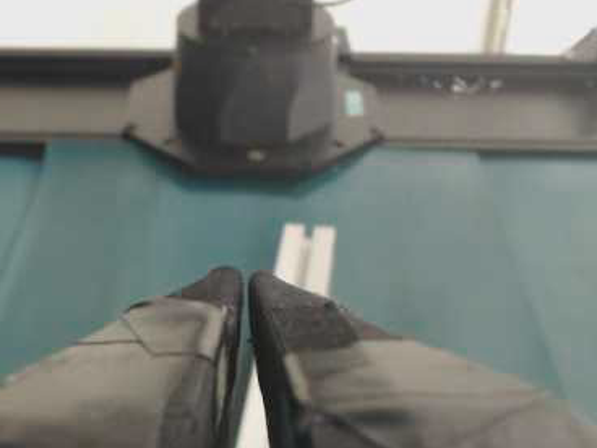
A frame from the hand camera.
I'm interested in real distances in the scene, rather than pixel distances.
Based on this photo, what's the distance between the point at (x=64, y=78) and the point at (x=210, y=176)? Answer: 24.4 cm.
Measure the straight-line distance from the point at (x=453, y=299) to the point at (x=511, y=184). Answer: 19.2 cm.
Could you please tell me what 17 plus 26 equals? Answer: 43
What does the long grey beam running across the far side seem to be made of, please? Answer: It seems to be made of metal.
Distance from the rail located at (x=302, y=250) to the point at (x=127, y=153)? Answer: 19.0 cm.
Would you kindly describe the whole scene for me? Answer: Two gripper fingers reach in from the bottom of the photo over a blue-green surface, with a pale, narrow strip lying between and beyond them. At the far side, a dark, bulky piece of equipment is mounted by a long grey beam. The area behind the beam is very bright.
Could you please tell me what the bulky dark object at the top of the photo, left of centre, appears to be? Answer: It looks like the base of a robot arm, mounted on a dark angular plate.
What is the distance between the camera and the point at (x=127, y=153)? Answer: 76.6 cm.
